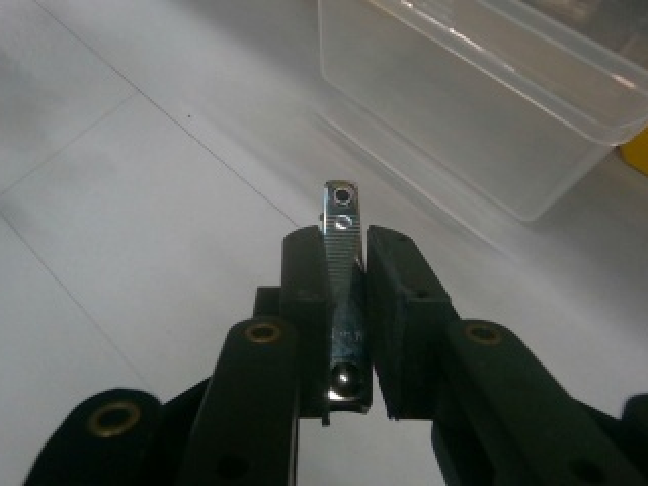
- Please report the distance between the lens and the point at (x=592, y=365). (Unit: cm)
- 17.8 cm
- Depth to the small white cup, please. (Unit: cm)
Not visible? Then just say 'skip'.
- skip
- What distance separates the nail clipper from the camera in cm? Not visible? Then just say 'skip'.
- 9.3 cm
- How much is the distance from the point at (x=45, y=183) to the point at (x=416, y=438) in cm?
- 20.6 cm
